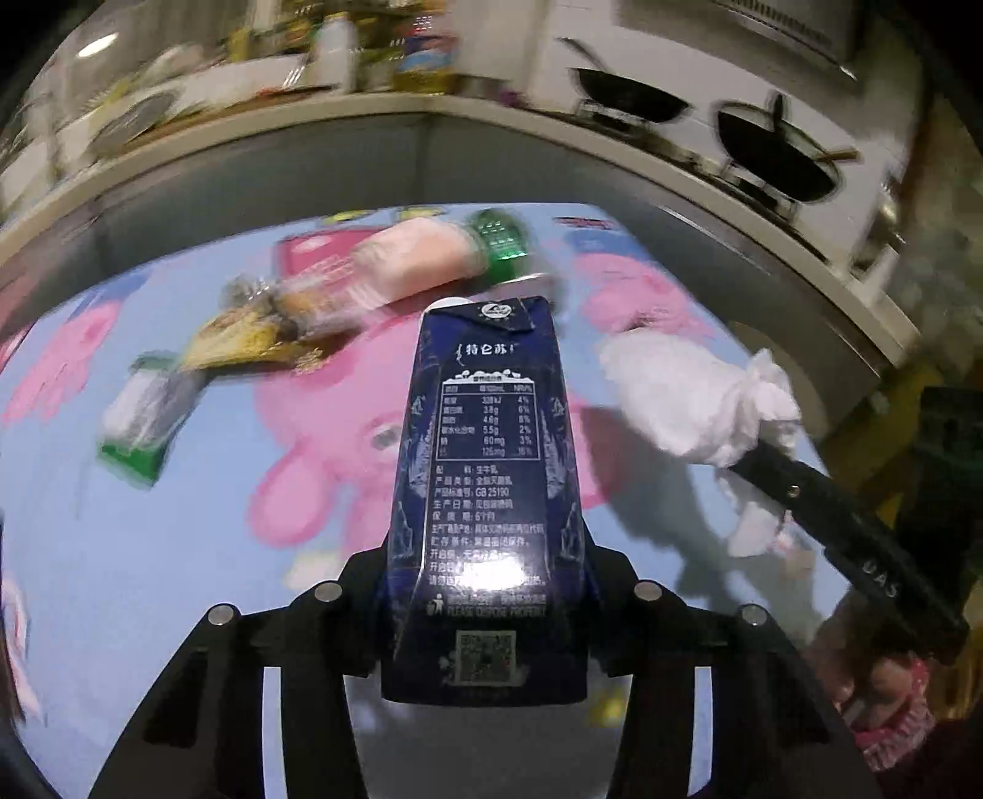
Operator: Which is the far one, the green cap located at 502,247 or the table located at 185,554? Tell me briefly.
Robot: The green cap is further.
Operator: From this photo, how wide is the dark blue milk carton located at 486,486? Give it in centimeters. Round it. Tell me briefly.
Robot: About 4cm.
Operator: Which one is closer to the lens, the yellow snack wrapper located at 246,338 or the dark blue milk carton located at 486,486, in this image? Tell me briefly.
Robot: The dark blue milk carton is the nearer one.
